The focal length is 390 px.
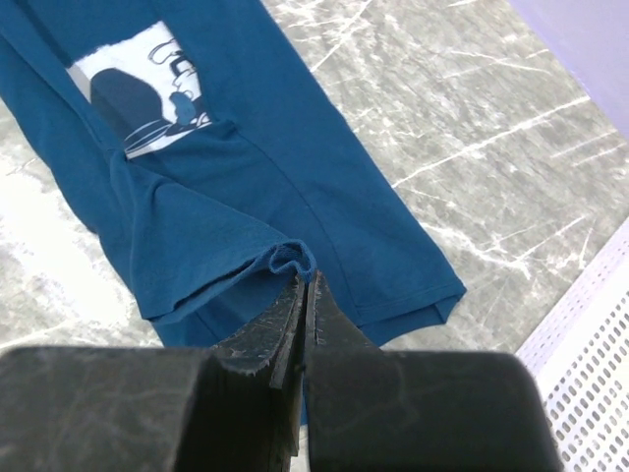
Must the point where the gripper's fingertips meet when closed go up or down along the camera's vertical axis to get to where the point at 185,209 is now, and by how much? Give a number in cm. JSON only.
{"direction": "up", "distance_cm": 3.5}

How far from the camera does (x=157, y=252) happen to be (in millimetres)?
258

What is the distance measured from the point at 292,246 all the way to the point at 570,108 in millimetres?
398

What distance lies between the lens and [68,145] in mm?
316

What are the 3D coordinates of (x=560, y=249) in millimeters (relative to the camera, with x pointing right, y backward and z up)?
(237, -380, -15)

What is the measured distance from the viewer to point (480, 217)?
37.2 centimetres

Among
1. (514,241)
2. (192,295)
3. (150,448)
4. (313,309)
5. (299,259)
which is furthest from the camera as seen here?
(514,241)

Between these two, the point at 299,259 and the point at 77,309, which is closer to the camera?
the point at 299,259

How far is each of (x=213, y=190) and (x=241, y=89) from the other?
0.093m

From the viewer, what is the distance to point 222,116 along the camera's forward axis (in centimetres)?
33.8

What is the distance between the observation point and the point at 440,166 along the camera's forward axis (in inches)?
14.71

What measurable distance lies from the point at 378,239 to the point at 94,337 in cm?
24.6

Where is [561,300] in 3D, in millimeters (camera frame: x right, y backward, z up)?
(232, -370, -64)

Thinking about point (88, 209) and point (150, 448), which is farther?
point (88, 209)

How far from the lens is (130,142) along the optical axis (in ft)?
1.074

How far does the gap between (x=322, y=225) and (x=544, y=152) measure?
0.248m

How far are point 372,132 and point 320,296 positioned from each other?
282 mm

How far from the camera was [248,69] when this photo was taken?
1.124 feet

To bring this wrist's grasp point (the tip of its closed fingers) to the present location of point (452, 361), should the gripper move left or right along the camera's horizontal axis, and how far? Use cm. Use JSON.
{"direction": "right", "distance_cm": 1.7}

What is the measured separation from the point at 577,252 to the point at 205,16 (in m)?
0.422

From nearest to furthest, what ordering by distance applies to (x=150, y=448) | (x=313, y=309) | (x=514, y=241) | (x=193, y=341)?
(x=150, y=448)
(x=313, y=309)
(x=193, y=341)
(x=514, y=241)

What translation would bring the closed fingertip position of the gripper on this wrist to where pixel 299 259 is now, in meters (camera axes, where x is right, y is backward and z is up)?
(-0.003, -0.002, 0.009)

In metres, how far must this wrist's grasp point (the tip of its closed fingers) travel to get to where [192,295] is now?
0.097

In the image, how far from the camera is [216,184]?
32.9 centimetres

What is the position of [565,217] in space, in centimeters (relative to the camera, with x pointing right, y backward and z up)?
(24.6, -38.7, 1.7)

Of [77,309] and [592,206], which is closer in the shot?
[77,309]

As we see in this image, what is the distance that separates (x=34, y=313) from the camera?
299 mm
